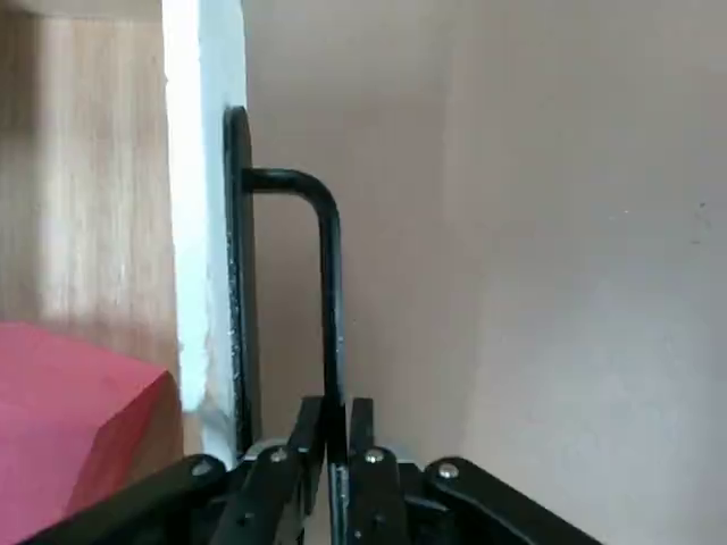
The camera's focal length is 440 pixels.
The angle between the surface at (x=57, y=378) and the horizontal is 76°.
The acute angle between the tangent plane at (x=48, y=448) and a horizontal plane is 23°.
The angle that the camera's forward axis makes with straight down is 3°.
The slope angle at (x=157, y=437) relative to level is 81°.
